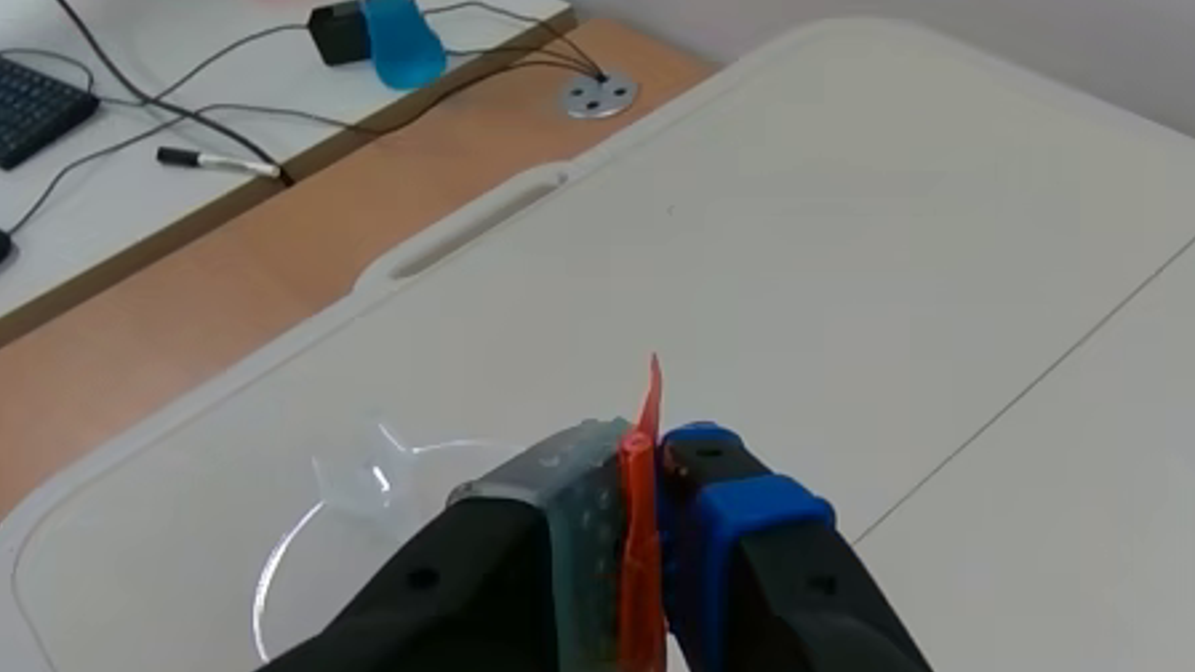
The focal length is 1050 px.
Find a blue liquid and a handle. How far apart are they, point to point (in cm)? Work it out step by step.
Blue liquid: at (409, 60), depth ≈ 100.6 cm
Handle: at (422, 252), depth ≈ 52.7 cm
Gap in the image plane ≈ 32.0 cm
Depth gap = 100.6 - 52.7 = 47.9 cm
Straight-line distance = √(gap in the image plane² + depth gap²) = √(32.0² + 47.9²) = 57.6 cm
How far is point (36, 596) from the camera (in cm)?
40.2
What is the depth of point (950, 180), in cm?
50.6
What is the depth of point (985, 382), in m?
0.42
